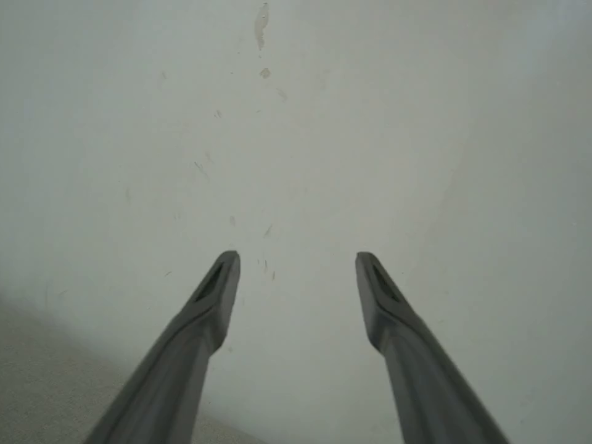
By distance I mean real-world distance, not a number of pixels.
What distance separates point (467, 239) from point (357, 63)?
11.79 inches

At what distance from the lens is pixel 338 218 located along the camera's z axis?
45.8cm

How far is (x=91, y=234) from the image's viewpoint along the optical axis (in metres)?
0.52

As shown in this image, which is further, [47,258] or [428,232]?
[47,258]

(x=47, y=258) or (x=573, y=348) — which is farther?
(x=47, y=258)

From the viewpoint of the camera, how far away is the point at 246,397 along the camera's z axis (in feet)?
1.60

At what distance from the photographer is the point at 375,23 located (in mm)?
423

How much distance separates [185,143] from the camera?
18.90 inches

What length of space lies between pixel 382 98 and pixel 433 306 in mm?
313

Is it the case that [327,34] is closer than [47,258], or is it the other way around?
[327,34]

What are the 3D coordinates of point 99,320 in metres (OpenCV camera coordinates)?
(-0.346, 0.175, 0.528)

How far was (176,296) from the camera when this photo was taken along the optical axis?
50.8cm

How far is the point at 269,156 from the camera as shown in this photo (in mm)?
473

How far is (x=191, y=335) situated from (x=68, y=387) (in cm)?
42.0

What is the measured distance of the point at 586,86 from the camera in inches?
15.12

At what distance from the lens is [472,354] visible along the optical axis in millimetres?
427

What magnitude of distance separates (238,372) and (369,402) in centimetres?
21.0

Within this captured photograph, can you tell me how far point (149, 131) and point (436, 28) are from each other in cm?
45.4

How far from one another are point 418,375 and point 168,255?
510 mm

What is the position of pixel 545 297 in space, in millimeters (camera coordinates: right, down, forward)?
(347, 105, 407)

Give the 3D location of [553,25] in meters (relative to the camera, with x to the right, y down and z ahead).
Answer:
(0.330, -0.252, 0.364)
